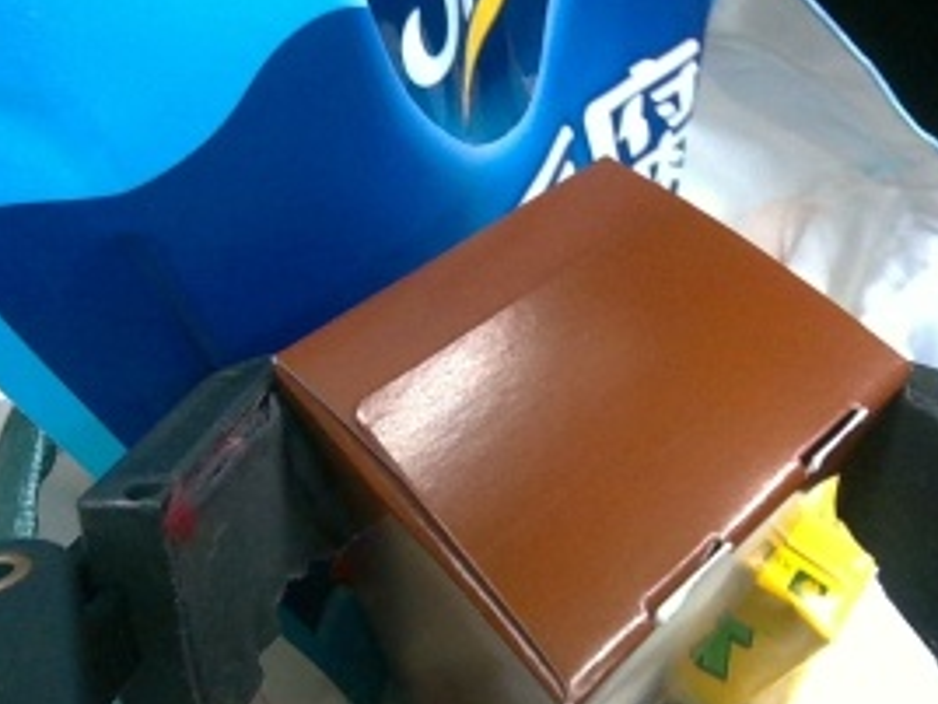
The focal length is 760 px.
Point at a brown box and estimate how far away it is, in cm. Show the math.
Location: (586, 394)
Opposite edges: (353, 313), (690, 575)
Size in the image = √((690 − 353)² + (575 − 313)²) = 427 px
Actual size ≈ 4.5 cm
Depth = focal length × actual size ÷ size in the image = 760 × 4.5 ÷ 427 = 8.0 cm
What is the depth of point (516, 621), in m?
0.068
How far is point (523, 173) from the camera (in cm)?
13.7
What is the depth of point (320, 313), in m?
0.100
